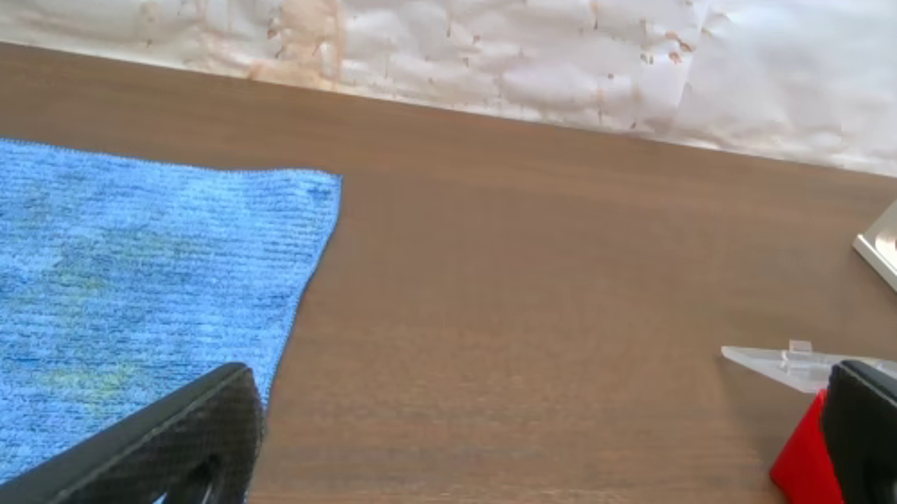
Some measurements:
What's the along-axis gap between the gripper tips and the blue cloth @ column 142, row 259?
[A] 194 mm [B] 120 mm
A
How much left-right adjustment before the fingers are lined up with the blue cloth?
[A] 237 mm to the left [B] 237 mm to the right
A
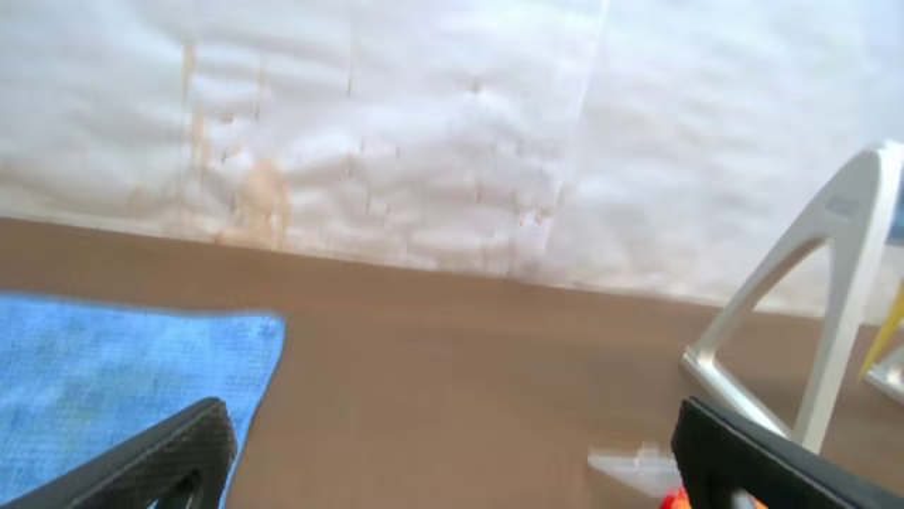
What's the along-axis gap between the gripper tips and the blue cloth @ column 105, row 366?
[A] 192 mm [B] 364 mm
A
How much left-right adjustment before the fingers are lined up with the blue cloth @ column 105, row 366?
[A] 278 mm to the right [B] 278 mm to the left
B
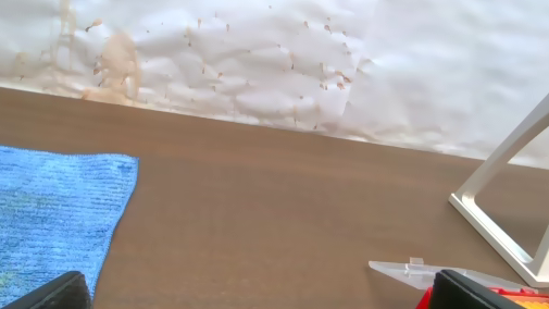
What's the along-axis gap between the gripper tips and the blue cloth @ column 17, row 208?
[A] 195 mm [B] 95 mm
A
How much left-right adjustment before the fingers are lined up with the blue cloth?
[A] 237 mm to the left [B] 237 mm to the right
A
